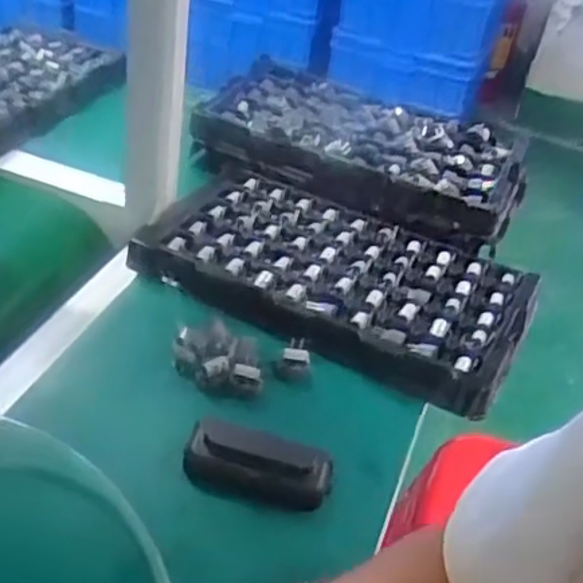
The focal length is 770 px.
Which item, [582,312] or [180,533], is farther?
[582,312]

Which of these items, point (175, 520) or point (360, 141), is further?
point (360, 141)

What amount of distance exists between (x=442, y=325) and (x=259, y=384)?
0.18 metres

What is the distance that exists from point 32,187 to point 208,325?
11.21 inches

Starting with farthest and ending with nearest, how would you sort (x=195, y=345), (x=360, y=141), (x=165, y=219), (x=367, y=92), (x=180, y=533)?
(x=367, y=92) → (x=360, y=141) → (x=165, y=219) → (x=195, y=345) → (x=180, y=533)

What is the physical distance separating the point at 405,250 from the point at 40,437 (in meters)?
0.42

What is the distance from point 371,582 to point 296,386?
0.867 ft

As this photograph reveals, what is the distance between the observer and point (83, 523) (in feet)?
1.74

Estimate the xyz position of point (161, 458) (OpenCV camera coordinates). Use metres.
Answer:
(-0.098, 0.126, 0.576)

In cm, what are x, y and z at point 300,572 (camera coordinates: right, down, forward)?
(0.6, 20.2, 54.9)

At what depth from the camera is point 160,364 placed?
2.150 feet

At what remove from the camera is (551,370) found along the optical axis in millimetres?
1910

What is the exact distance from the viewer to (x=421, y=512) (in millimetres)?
909

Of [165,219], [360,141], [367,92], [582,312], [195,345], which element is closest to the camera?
[195,345]

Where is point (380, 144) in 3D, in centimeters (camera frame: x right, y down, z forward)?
(10.4, -17.3, 92.0)

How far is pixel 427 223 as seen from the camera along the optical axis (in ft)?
2.74

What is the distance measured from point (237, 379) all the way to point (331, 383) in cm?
8.3

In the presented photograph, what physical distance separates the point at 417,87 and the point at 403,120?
5.614ft

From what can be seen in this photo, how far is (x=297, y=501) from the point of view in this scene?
21.70 inches

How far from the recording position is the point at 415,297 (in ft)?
2.42

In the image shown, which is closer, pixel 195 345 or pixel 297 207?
pixel 195 345

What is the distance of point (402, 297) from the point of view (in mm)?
735

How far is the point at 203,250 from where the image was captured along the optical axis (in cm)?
75.6
